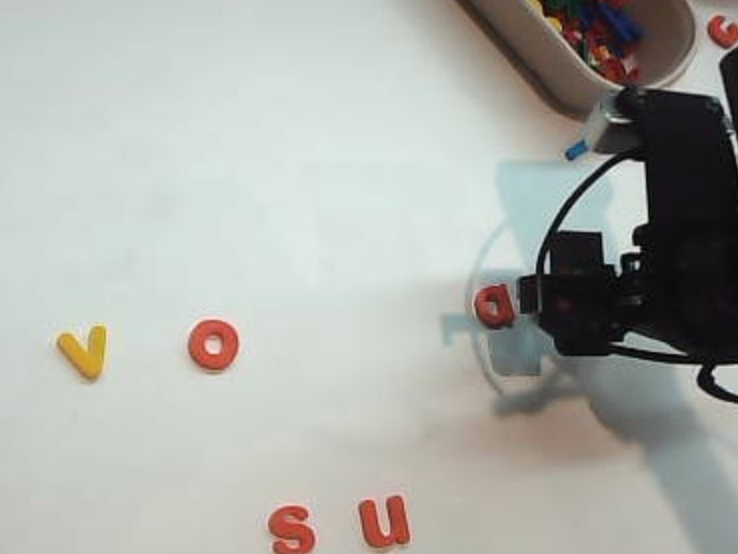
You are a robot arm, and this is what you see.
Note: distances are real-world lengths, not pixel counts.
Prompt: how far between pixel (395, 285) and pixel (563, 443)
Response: 12.6 centimeters

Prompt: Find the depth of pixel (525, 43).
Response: 56.9 centimeters

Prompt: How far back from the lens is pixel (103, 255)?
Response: 44.4 centimeters

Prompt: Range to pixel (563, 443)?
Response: 49.0 centimeters

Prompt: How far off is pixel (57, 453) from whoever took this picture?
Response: 40.1 centimeters

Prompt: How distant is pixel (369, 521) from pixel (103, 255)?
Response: 18.3 centimeters

